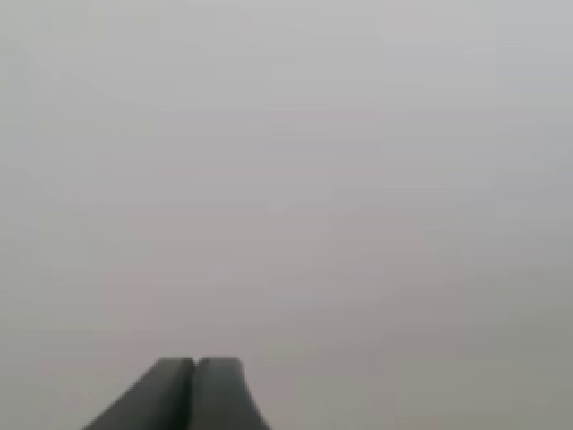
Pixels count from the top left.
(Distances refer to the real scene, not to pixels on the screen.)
Input: I'd like to know the distance between the point at x=38, y=51 and the point at x=452, y=223. Tell me briefly.
Output: roughly 299 mm
Input: Let me know whether the point at x=555, y=214 is farther from the camera than 300 mm.
Output: Yep
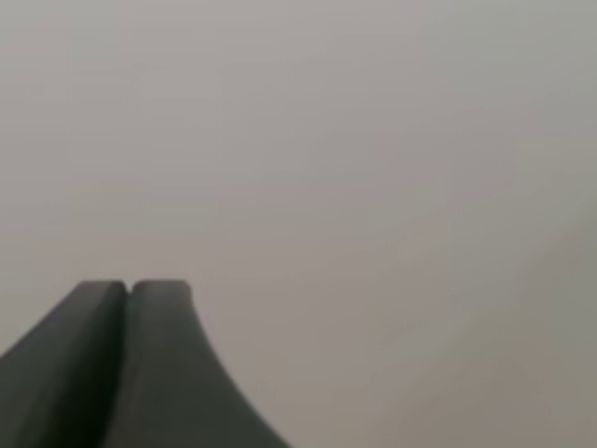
Input: I'd like to know the distance between the point at x=61, y=149 and the point at x=47, y=272. Tell me briefly.
Output: roughly 71 mm
Input: Let me know whether the point at x=447, y=96 is farther from the camera than 1000 mm.
Output: Nope
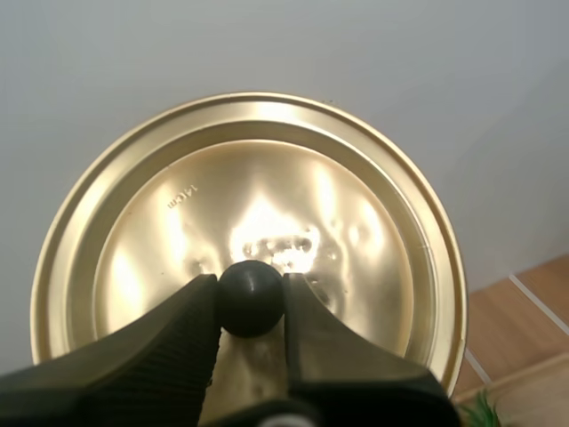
Input: I'd like to know the distance between the point at x=480, y=342 and the point at x=109, y=253. Tell me briefly.
Output: roughly 619 mm
Input: Let me know whether the point at x=512, y=81 is farther from the camera than 800 mm.
Output: Nope
